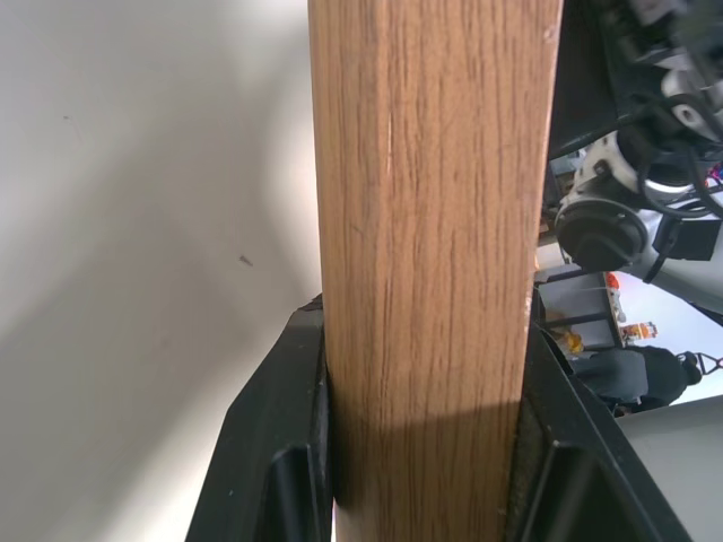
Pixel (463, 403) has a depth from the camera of 6 cm.
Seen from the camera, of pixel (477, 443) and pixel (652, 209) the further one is pixel (652, 209).
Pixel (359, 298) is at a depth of 6 cm.
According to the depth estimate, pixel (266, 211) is 21 cm from the camera.
